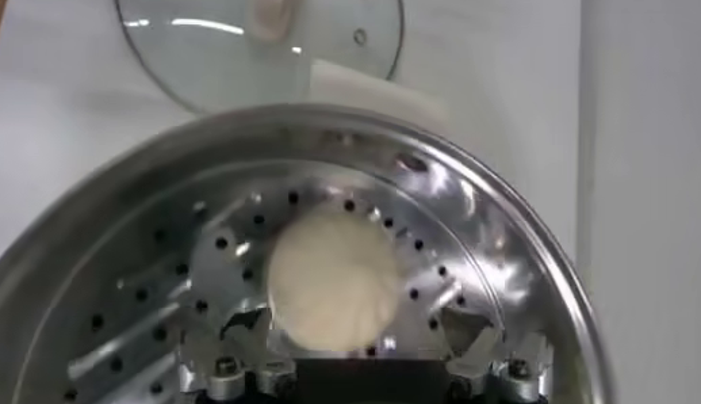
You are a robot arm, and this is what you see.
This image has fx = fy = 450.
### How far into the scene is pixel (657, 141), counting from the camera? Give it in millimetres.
460

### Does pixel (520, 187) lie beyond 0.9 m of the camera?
nope

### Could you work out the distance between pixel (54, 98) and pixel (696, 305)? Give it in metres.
0.576

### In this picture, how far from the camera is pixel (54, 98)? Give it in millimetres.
369

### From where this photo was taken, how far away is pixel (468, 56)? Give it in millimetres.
500

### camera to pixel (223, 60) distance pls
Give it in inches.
16.3

